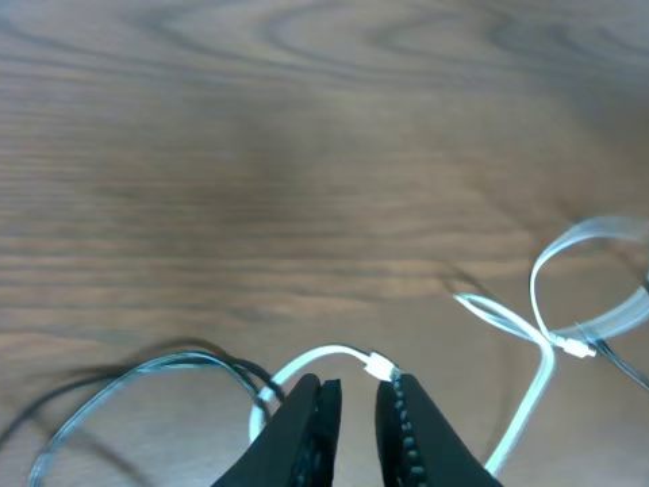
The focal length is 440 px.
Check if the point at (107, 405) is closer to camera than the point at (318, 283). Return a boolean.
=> true
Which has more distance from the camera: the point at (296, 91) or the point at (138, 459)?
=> the point at (296, 91)
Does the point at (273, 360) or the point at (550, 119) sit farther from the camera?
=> the point at (550, 119)
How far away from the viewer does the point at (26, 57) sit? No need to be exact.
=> 32 centimetres
